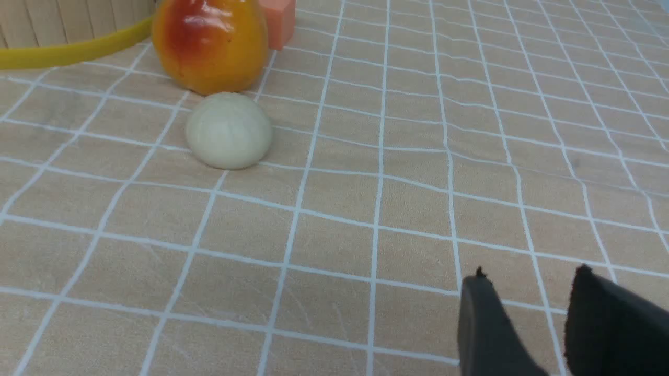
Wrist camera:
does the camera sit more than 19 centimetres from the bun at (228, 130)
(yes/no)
yes
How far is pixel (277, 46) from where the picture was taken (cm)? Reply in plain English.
The depth of pixel (277, 46) is 41.4 centimetres.
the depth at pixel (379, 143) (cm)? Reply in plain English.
The image puts pixel (379, 143) at a depth of 34.2 centimetres.
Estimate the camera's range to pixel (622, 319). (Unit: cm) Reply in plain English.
In camera coordinates, pixel (622, 319) has a depth of 8.8 centimetres.
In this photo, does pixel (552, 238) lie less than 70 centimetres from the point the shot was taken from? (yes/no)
yes
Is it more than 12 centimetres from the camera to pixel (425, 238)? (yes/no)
yes
